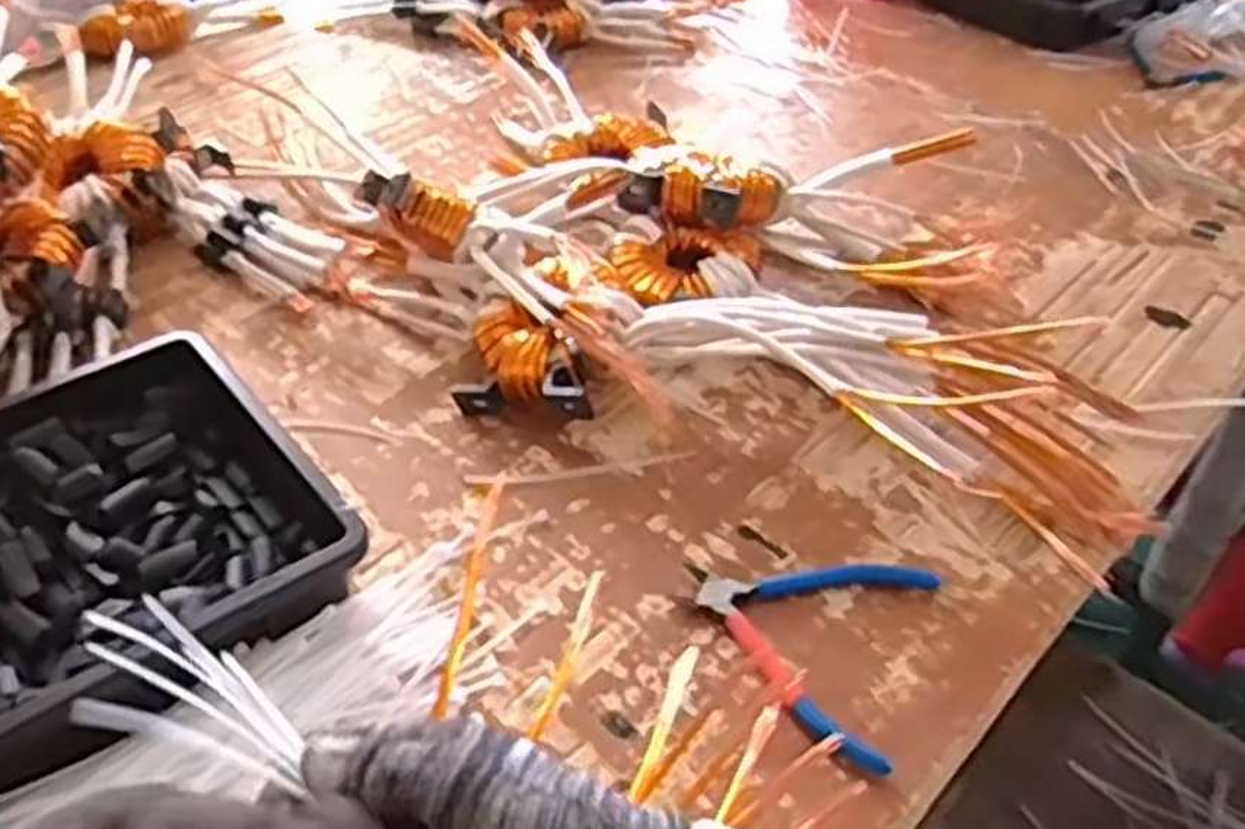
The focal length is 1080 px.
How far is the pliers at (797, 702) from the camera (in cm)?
59.8
